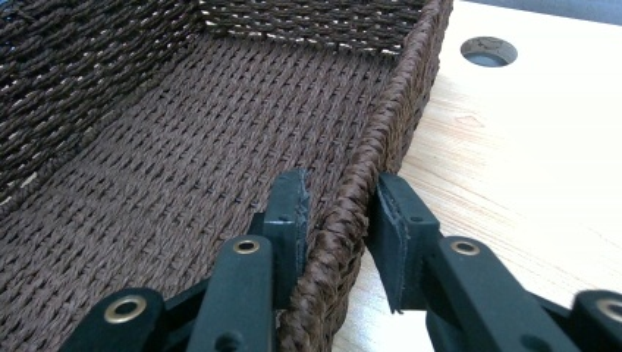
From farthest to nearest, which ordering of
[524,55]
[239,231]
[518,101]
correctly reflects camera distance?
1. [524,55]
2. [518,101]
3. [239,231]

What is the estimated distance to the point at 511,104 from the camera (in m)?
0.26

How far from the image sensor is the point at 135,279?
186 millimetres

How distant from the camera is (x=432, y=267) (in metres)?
0.07

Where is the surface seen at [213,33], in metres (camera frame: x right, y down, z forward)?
(-0.100, -0.148, 0.328)

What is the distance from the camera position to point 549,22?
31.5 centimetres

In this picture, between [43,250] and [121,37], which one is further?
[121,37]

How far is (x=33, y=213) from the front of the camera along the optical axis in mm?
224

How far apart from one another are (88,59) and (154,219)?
141 millimetres

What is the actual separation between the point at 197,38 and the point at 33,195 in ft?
0.66

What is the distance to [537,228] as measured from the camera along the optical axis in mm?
194

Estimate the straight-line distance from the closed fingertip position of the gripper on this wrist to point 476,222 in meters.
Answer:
0.13

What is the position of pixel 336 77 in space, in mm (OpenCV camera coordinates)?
(22, -83, 267)

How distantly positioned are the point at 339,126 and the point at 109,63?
19.5 centimetres

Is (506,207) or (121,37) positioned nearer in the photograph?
(506,207)

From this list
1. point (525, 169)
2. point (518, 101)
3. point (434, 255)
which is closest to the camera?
point (434, 255)

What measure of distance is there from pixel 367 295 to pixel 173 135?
187mm

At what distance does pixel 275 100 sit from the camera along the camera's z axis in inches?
10.32

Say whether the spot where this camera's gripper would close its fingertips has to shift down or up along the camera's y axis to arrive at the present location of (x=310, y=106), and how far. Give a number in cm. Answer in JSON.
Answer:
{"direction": "up", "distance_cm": 6.2}

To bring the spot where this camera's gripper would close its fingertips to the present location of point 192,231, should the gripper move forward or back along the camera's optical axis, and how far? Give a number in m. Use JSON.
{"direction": "forward", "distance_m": 0.089}

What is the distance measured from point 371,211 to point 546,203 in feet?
0.57

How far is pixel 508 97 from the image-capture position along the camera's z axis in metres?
0.26

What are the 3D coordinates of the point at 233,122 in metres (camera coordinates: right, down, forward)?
(-0.061, -0.042, 0.253)

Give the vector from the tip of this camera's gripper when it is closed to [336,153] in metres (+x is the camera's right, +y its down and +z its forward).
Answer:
(0.009, -0.022, 0.110)

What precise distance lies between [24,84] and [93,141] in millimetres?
58

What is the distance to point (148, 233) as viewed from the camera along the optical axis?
20.4 centimetres

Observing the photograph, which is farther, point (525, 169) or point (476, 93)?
point (476, 93)
